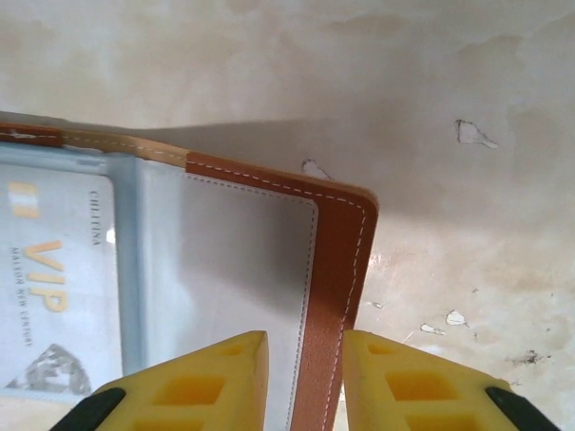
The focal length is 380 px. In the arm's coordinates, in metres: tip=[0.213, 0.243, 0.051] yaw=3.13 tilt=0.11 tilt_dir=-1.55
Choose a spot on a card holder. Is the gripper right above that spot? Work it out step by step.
Card holder: pixel (231, 248)
Where the gripper would land: (306, 303)
Error right in the picture ≈ -0.023 m
Error up in the picture ≈ 0.014 m
Picture right, in the arm's axes = (cos(yaw), sin(yaw)) = (cos(3.13), sin(3.13)) = (-1.000, 0.012)
Picture up, in the arm's axes = (-sin(yaw), cos(yaw)) = (-0.012, -1.000)
Move = error right × picture right + error up × picture up = -0.023 × (-1.000, 0.012) + 0.014 × (-0.012, -1.000) = (0.023, -0.014) m
New position = tip + move = (0.213, 0.243) + (0.023, -0.014) = (0.236, 0.229) m
Distance to move = √(0.023² + (-0.014)²) = 0.027 m
Lined up (within 0.02 m)? 0.027 ≥ 0.02, so no
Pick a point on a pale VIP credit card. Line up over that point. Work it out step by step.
Pale VIP credit card: pixel (60, 324)
Where the gripper would land: (306, 303)
Error right in the picture ≈ -0.085 m
Error up in the picture ≈ -0.016 m
Picture right, in the arm's axes = (cos(yaw), sin(yaw)) = (cos(3.13), sin(3.13)) = (-1.000, 0.012)
Picture up, in the arm's axes = (-sin(yaw), cos(yaw)) = (-0.012, -1.000)
Move = error right × picture right + error up × picture up = -0.085 × (-1.000, 0.012) + (-0.016) × (-0.012, -1.000) = (0.085, 0.015) m
New position = tip + move = (0.213, 0.243) + (0.085, 0.015) = (0.298, 0.258) m
Distance to move = √(0.085² + 0.015²) = 0.086 m
Already lined up (within 0.02 m)? 0.086 ≥ 0.02, so no
